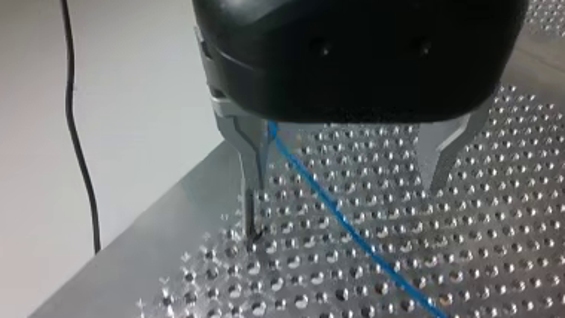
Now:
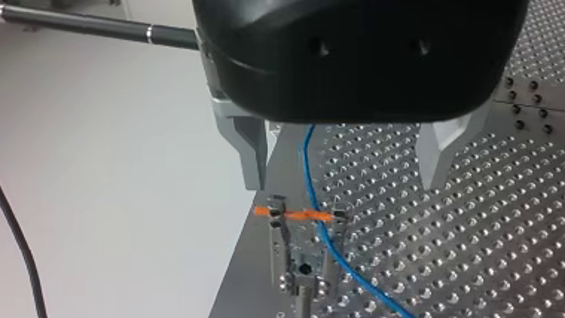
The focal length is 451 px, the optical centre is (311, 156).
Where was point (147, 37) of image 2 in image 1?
out of view
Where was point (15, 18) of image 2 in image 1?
out of view
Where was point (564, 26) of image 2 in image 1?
out of view
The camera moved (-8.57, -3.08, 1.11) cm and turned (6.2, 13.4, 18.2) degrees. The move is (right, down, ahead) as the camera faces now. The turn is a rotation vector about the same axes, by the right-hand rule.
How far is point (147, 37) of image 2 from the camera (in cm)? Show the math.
Same point in image 1: out of view, so can't triangulate
Depth ~ 68.7 cm
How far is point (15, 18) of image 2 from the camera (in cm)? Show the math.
Same point in image 1: out of view, so can't triangulate
Depth ~ 71.7 cm
